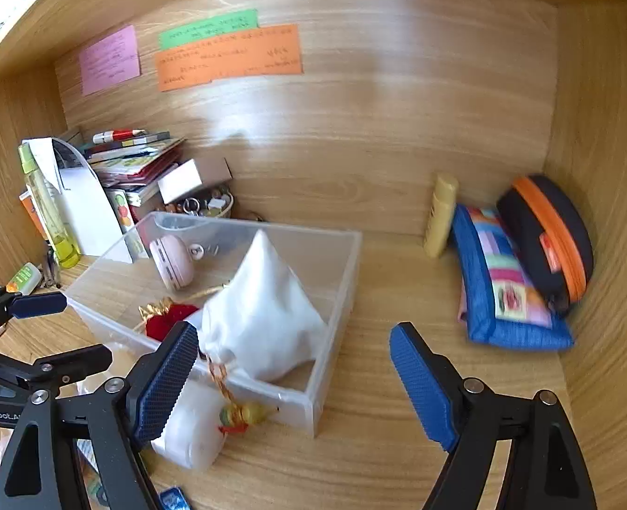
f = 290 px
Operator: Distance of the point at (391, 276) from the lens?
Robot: Around 32.0 centimetres.
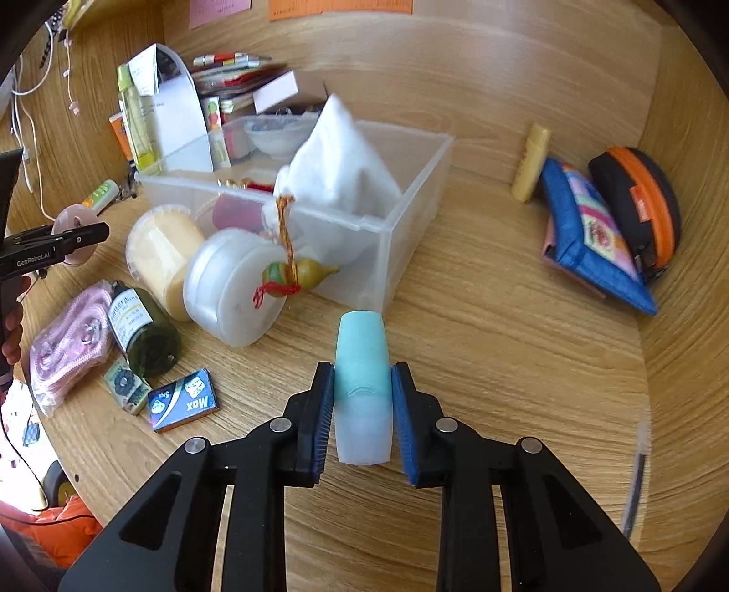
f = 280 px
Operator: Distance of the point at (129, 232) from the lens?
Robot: Around 24.5 centimetres.
